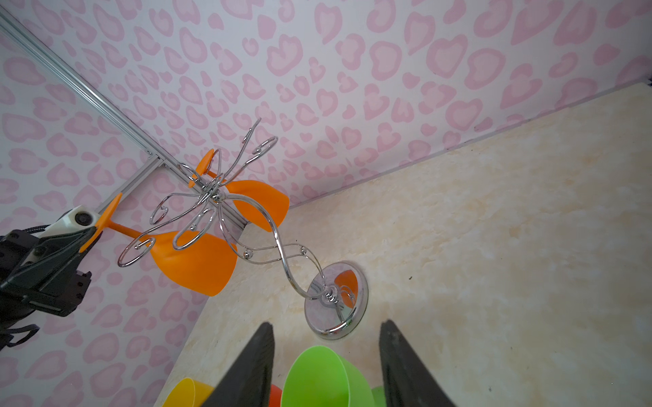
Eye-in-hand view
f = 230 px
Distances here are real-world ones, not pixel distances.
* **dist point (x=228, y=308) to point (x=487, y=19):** 0.88 m
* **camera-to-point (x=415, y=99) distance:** 0.53 m
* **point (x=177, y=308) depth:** 0.78 m
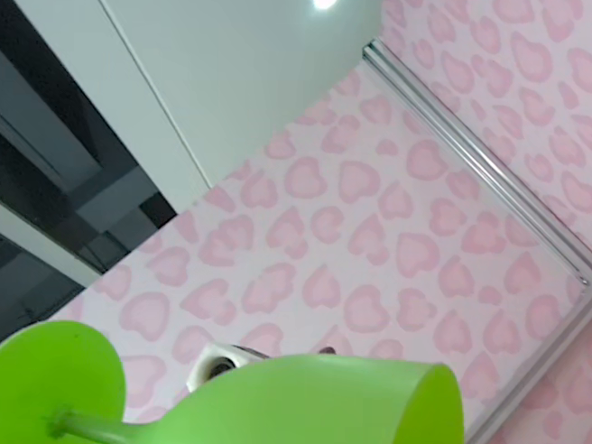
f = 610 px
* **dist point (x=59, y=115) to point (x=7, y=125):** 0.26 m
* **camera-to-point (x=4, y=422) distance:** 0.26 m
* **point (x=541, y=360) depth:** 0.84 m
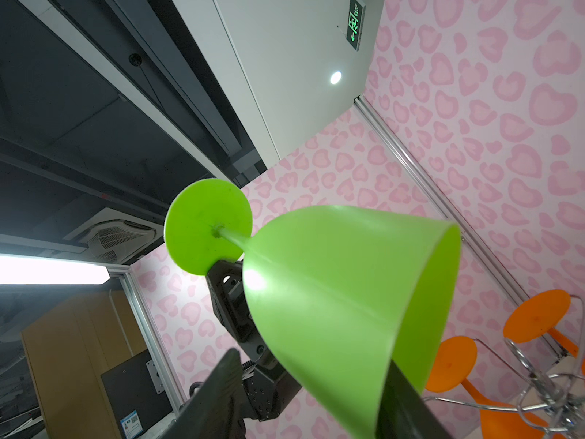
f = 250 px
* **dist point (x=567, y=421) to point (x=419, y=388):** 0.17 m
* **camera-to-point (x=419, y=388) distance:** 0.11 m
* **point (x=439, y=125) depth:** 0.66 m
